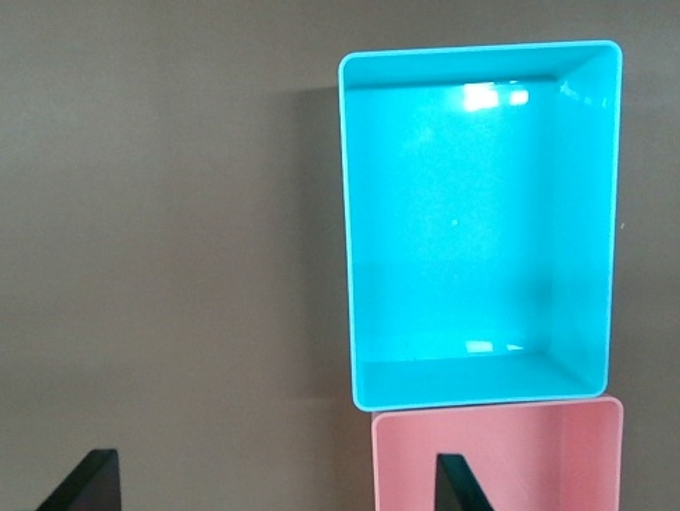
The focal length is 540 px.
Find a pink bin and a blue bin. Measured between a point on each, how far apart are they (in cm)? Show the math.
Pink bin: pixel (544, 458), depth ≈ 61.5 cm
Blue bin: pixel (479, 149), depth ≈ 56.0 cm
Gap in the image plane ≈ 35.5 cm
Depth gap = 61.5 − 56.0 = 5.5 cm
Total distance = √(gap in the image plane² + depth gap²) = √(35.5² + 5.5²) = 35.9 cm
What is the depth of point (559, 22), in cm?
54.3
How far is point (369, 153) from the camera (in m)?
0.559
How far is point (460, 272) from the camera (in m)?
0.580
